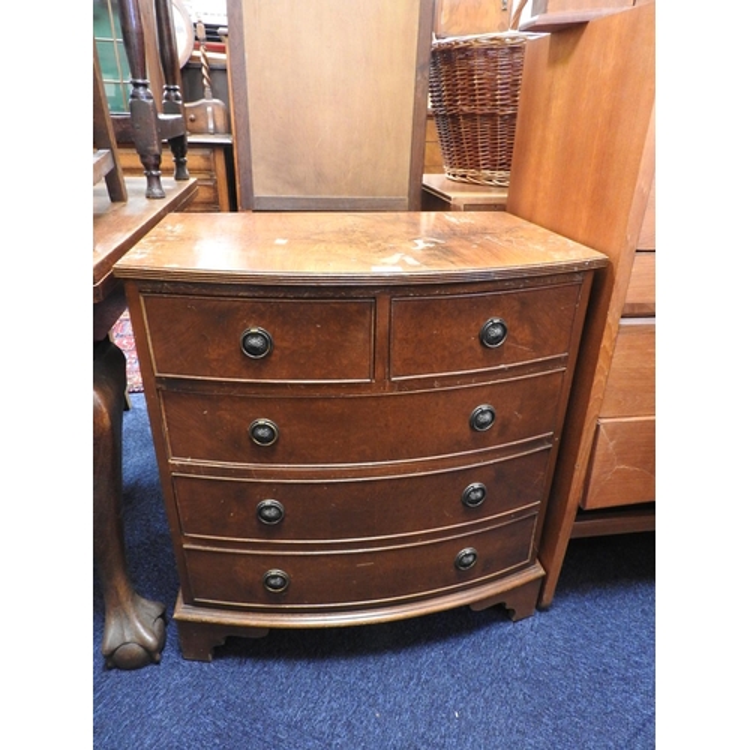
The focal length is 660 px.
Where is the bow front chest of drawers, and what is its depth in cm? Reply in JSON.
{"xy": [354, 411], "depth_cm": 99.4}
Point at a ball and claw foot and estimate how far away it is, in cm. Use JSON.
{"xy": [134, 635], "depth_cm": 117.4}
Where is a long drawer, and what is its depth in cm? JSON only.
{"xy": [359, 422], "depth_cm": 100.2}
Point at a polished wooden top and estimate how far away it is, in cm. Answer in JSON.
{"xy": [353, 248], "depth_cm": 101.3}
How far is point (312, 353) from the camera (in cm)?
94.2
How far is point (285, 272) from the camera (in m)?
0.891
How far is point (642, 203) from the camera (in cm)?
97.2
